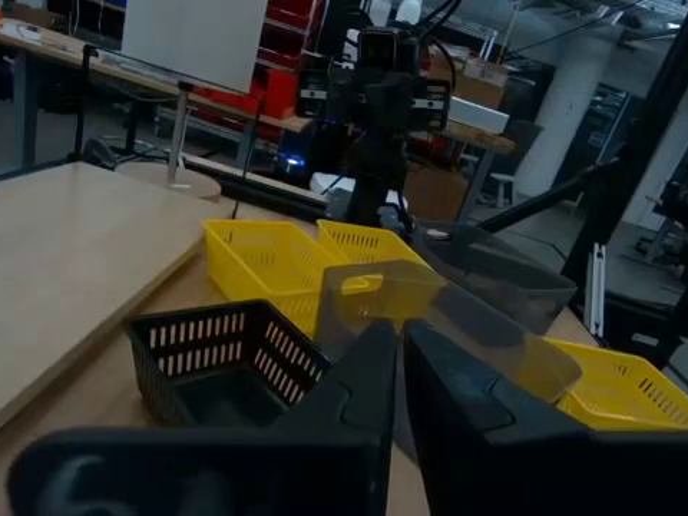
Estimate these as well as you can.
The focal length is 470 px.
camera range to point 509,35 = 387 cm
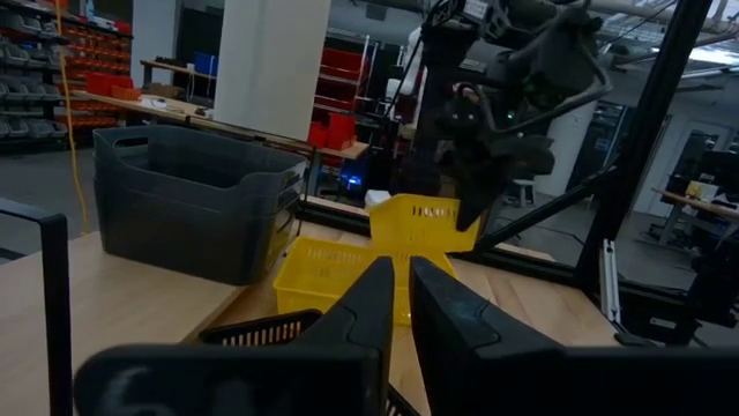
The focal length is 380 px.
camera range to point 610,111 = 389 cm
